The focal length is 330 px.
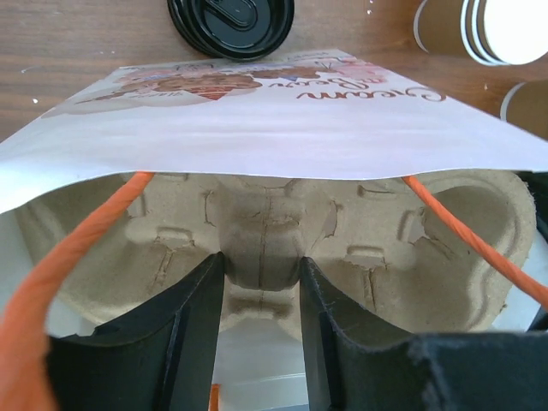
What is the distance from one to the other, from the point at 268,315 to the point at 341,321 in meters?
0.085

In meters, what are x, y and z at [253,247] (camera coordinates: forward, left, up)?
(0.139, 0.011, -0.016)

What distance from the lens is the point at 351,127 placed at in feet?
0.431

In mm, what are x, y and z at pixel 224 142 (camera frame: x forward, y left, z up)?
(117, 19, 23)

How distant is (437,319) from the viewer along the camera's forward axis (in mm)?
164

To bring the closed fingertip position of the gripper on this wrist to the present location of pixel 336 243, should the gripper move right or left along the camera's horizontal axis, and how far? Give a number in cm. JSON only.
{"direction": "right", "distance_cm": 3.9}

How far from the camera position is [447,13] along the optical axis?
311 millimetres

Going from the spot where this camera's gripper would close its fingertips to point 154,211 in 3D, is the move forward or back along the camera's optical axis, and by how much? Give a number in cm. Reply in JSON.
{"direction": "forward", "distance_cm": 2.6}

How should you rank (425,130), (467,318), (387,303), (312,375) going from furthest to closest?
1. (387,303)
2. (467,318)
3. (425,130)
4. (312,375)

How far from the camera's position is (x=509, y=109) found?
430mm

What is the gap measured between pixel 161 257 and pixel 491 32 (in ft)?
1.020

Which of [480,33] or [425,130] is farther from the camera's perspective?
[480,33]

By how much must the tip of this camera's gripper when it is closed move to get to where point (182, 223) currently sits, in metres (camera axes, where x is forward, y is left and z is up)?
(0.028, 0.043, 0.016)

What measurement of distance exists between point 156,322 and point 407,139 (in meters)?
0.102

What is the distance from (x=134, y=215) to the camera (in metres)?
0.174

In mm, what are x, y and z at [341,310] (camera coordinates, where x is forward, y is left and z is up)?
(87, -16, -27)

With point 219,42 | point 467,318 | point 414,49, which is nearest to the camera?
point 467,318

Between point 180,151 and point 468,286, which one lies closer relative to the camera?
point 180,151

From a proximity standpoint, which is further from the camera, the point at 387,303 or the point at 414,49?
the point at 414,49

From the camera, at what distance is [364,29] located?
0.362 m

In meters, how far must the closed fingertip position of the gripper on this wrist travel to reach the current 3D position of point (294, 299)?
0.026

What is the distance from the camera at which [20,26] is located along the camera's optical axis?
28.8cm

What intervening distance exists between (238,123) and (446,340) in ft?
0.374

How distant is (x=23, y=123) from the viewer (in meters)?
0.315

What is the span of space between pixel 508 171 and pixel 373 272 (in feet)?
0.287

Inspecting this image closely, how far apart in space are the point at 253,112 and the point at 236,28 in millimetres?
183

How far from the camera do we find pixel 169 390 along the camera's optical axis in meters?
0.069
